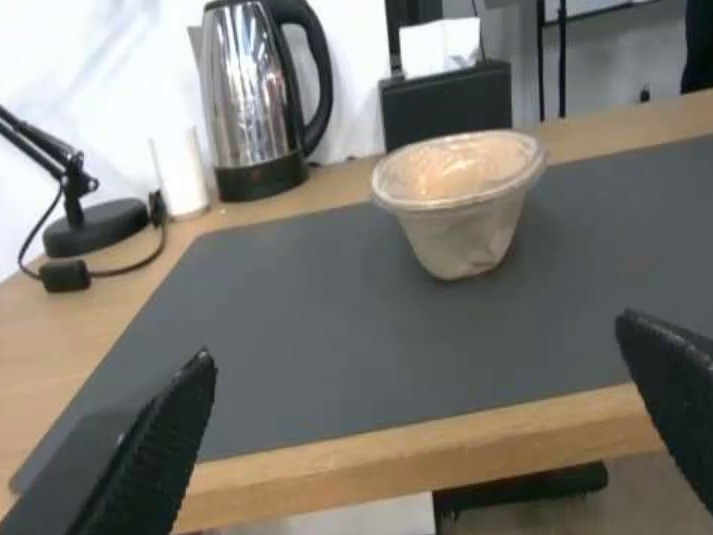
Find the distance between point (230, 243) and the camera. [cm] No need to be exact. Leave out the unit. 61
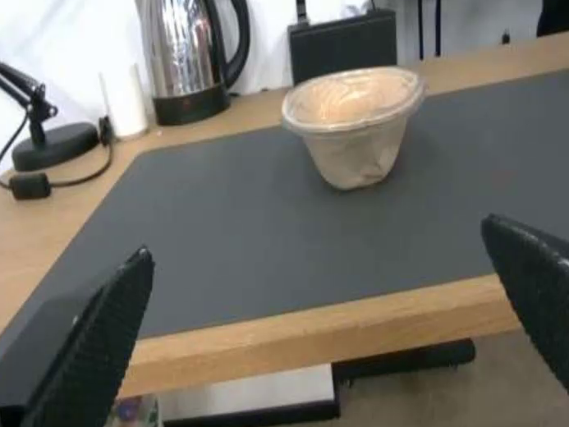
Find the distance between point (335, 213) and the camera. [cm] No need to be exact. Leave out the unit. 38
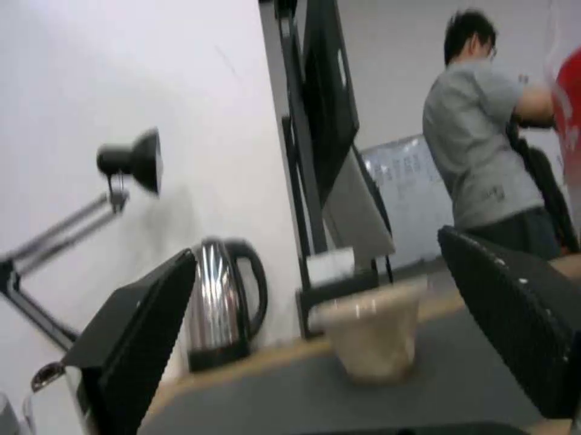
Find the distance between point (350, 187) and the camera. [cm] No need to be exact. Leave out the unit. 187
